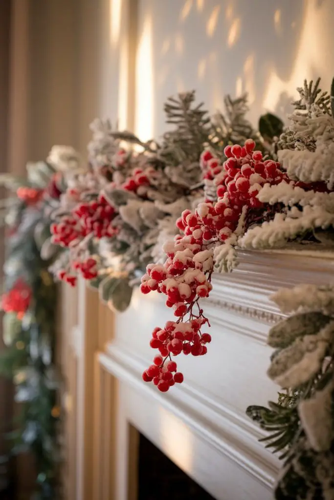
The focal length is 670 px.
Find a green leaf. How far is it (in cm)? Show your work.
Pixel: (296, 328)
Edges: (267, 341), (328, 316)
Apparent size = √((328 - 267)² + (341 - 316)²) = 66 px
Real size ≈ 5.1 cm
Distance = focal length × real size / apparent size = 670 × 5.1 / 66 = 51.8 cm
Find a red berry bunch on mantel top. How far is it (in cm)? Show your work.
Pixel: (199, 253)
Edges: (150, 381), (251, 139)
Apparent size = √((251 - 150)² + (381 - 139)²) = 262 px
Real size ≈ 22.6 cm
Distance = focal length × real size / apparent size = 670 × 22.6 / 262 = 57.8 cm
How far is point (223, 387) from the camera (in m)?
0.80
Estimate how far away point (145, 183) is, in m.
0.79
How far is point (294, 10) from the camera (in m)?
0.78
